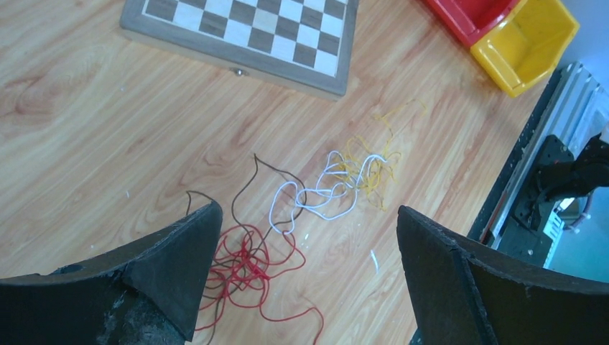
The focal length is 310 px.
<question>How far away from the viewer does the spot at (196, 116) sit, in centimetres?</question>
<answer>The camera is 38.9 cm from the spot at (196, 116).</answer>
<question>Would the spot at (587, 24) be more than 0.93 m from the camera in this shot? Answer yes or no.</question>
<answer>No.</answer>
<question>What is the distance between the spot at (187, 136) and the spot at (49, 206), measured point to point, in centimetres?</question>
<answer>Looks like 15.9 cm.</answer>
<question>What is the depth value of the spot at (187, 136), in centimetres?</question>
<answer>38.2 cm from the camera.</answer>
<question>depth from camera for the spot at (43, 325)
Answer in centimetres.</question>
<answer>The depth is 5.3 cm.</answer>
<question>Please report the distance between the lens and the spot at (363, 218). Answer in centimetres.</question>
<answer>The depth is 44.1 cm.</answer>
